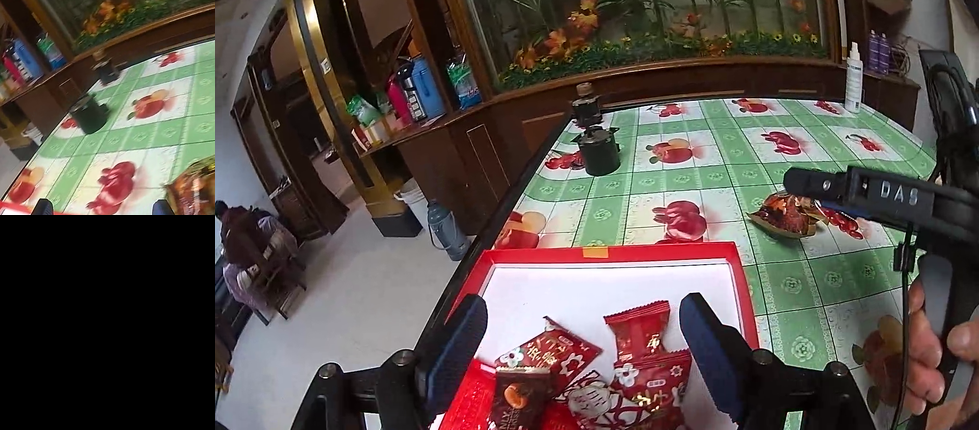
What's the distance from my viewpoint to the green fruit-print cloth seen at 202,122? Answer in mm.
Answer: 281 mm
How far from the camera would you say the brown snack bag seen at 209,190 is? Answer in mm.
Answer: 151 mm
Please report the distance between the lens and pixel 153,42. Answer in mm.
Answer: 1193 mm
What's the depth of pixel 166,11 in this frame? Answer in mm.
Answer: 1129 mm
